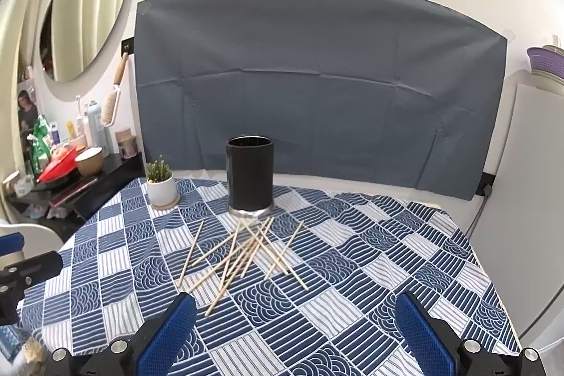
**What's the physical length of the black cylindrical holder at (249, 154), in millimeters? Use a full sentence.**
The object referred to as the black cylindrical holder at (249, 154) is roughly 193 mm long.

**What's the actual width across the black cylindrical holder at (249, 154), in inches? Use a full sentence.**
A gripper closing on the black cylindrical holder at (249, 154) needs an opening of about 3.9 in.

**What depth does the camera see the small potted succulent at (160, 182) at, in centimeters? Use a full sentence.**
Looking through the camera, the small potted succulent at (160, 182) is about 54.2 cm away.

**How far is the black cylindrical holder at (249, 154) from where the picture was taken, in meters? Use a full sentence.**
Along the camera's viewing axis, the black cylindrical holder at (249, 154) is 0.483 m out.

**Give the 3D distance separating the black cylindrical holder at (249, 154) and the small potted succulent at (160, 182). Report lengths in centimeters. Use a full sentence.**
The segment joining the black cylindrical holder at (249, 154) and the small potted succulent at (160, 182) has a length of 24.9 cm.

